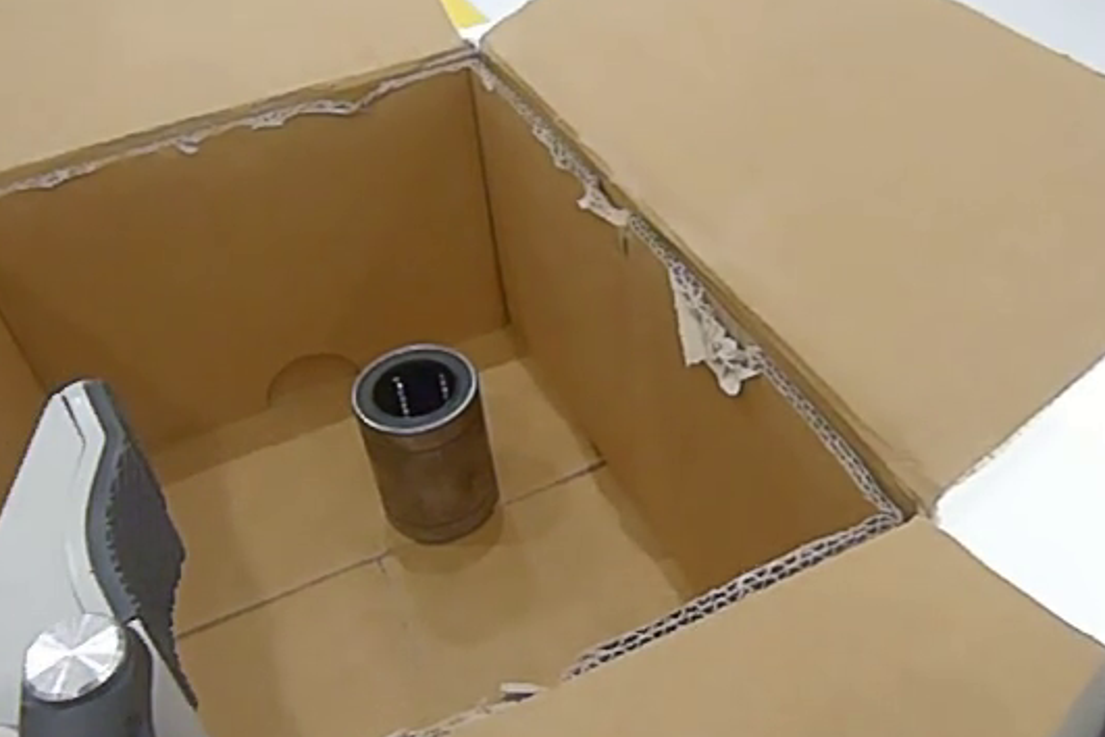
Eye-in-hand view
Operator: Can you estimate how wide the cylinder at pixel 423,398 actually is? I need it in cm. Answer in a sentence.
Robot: The physical width of the cylinder at pixel 423,398 comes out to 4.7cm.
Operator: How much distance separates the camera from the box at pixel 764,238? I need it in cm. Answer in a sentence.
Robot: The distance between the lens and the box at pixel 764,238 is 30.8cm.
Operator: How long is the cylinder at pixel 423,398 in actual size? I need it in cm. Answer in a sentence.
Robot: The estimate for the length of the cylinder at pixel 423,398 is 8.2cm.
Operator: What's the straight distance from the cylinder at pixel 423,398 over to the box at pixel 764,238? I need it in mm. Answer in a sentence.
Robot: The distance of the cylinder at pixel 423,398 from the box at pixel 764,238 is about 191mm.
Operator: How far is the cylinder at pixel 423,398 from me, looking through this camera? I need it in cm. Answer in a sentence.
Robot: Along the camera's viewing axis, the cylinder at pixel 423,398 is 43.5cm out.
